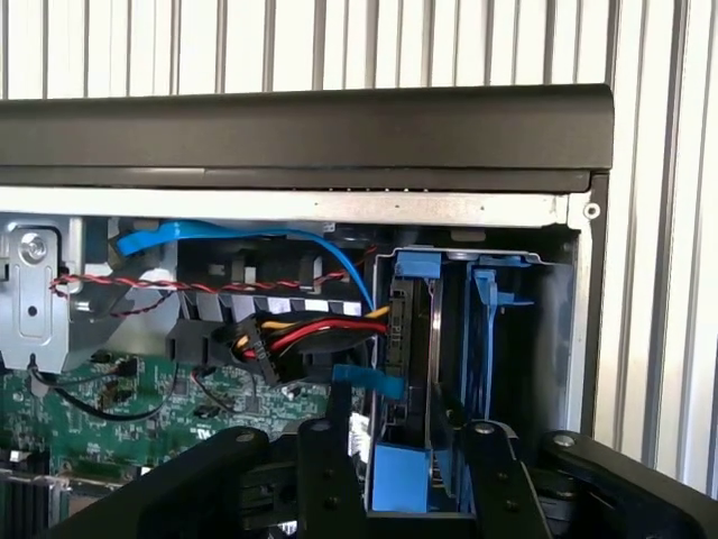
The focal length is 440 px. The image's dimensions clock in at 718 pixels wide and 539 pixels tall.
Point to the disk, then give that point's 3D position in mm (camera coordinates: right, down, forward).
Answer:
[407, 370], at (19, 37, 170)

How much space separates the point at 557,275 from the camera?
6.74 inches

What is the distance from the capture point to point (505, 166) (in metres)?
0.14

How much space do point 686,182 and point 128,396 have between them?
0.44m

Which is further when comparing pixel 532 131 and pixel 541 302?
pixel 541 302

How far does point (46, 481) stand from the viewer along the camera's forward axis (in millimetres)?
347

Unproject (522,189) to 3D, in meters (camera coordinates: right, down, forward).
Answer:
(0.053, -0.028, 0.144)

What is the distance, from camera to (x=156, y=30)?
356 millimetres

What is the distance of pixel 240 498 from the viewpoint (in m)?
0.09

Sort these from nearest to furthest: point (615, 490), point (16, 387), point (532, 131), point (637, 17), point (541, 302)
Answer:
point (615, 490), point (532, 131), point (541, 302), point (637, 17), point (16, 387)

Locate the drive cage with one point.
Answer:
(561, 337)

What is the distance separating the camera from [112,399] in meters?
0.35

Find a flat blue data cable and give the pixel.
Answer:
(226,235)

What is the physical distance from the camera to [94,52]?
0.37 m

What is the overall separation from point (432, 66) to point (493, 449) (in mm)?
294

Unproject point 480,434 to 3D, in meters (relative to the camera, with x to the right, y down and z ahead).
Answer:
(0.028, 0.037, 0.102)

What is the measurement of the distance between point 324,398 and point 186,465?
234 millimetres

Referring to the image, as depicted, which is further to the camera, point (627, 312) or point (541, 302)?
point (627, 312)

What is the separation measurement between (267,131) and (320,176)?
2.5 cm

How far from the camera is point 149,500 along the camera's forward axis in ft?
0.25
